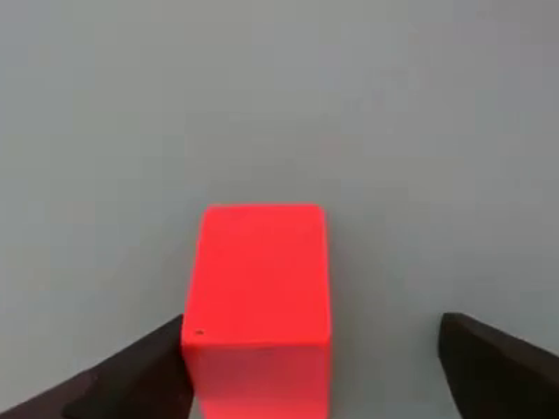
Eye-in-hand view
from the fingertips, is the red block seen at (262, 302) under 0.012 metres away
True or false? False
